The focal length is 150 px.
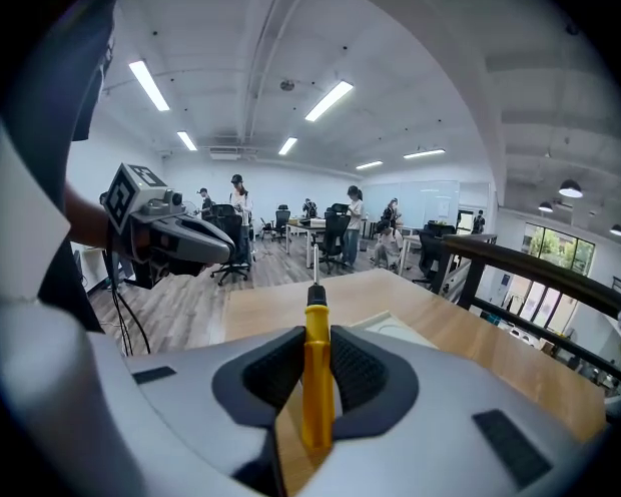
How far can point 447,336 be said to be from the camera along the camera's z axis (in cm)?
30.8

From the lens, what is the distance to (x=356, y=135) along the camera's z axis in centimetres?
413.7

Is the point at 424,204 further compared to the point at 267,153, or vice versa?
the point at 267,153

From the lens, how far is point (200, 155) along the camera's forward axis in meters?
3.962

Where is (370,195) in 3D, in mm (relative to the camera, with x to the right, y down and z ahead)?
(2558, -2286, 6064)

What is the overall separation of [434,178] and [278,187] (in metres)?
5.277

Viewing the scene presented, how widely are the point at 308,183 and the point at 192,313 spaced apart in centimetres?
531.0

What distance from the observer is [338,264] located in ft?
9.989

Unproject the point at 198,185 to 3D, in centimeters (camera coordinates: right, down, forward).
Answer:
(-366.6, -206.1, 415.1)

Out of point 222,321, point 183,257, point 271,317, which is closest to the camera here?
point 183,257

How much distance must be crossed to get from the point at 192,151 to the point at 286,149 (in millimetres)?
3229

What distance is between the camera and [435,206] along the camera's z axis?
3.873m

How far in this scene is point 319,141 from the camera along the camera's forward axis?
4.683 metres

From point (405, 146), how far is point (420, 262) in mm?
4663

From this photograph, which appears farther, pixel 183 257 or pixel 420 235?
pixel 420 235

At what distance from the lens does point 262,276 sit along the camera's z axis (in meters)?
2.456

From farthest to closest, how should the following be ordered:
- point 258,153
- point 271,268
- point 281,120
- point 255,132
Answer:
point 258,153 → point 255,132 → point 281,120 → point 271,268

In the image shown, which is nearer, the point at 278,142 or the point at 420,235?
the point at 420,235

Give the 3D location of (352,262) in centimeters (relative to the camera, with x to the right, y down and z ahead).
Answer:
(85.5, 27.9, 302.6)

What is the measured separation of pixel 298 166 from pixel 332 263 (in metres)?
4.032

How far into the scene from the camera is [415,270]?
9.268ft

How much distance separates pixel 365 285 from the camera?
2.103ft

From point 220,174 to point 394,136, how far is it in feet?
19.052
